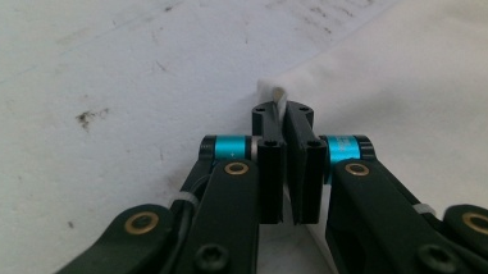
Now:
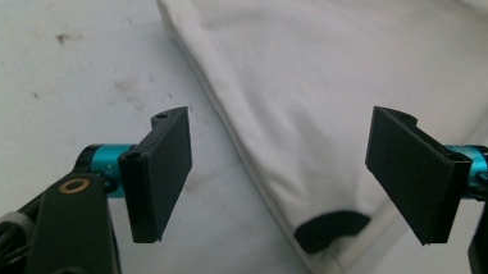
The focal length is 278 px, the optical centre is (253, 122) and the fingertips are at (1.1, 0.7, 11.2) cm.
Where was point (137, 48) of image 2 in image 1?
[183, 111]
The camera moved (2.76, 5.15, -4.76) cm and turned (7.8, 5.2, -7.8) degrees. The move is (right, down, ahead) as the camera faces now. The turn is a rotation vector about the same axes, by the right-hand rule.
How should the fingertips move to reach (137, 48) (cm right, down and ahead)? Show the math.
In image 1: (183, 111)
Lens distortion: small
Without the rotation = (183, 111) rotated by (-7.8, -5.2, 7.8) degrees = (155, 138)
Parallax in y = 138 − 48 = 90 px
Pixels from centre = 138 − 122 = 16 px
Depth = (focal length × move down − pixels from centre × move ahead) / parallax = (278 × 5.15 − 16 × (-4.76)) / 90 = (1431.7 − (-76.16)) / 90 = 1507.86 / 90 = 16.8 cm
Right of the camera = (x − centre x) × depth / focal length = (137 − 253) × 16.8 / 278 = -7.0 cm
Down from the camera = (y − centre y) × depth / focal length = (48 − 122) × 16.8 / 278 = -4.5 cm
From the fingertips = (right, down, depth) − fingertips = (-7.0, -4.5, 16.8) − (1.1, 0.7, 11.2) = (-8.1, -5.2, 5.6) cm
Between the fingers? no
